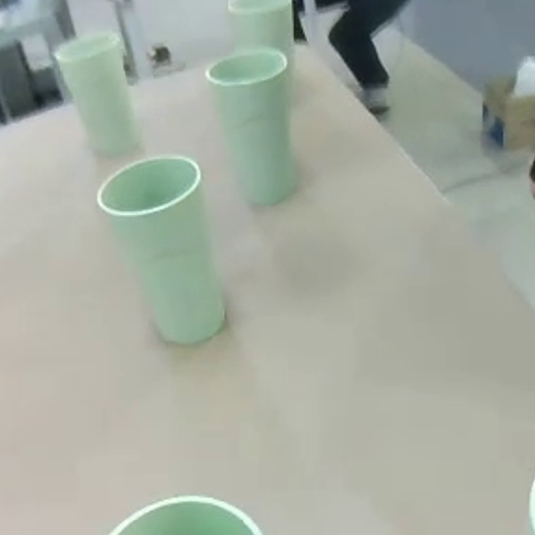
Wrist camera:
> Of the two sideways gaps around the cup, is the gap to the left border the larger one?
no
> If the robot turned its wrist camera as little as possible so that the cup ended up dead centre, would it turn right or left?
left
